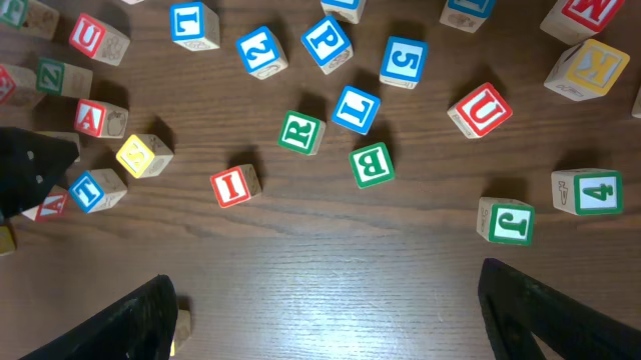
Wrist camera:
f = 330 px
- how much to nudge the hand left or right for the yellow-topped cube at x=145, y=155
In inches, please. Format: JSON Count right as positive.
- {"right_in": -6.1}
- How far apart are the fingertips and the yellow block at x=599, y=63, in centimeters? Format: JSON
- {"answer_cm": 25.8}
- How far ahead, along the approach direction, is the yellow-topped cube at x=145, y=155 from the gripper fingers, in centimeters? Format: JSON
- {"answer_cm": 20.0}
